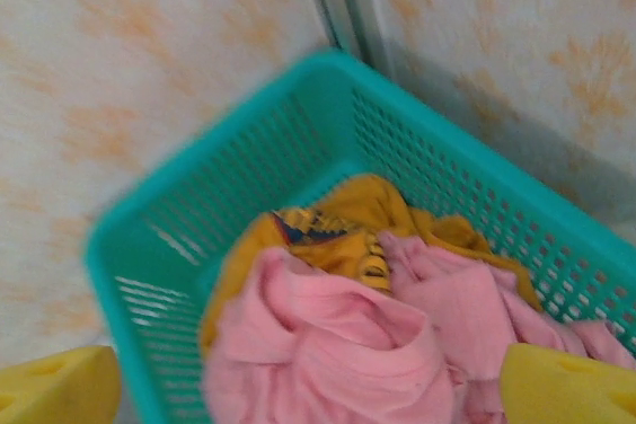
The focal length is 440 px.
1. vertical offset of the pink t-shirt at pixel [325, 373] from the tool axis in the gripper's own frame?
12.4 centimeters down
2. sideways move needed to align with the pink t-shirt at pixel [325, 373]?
1.0 centimeters right
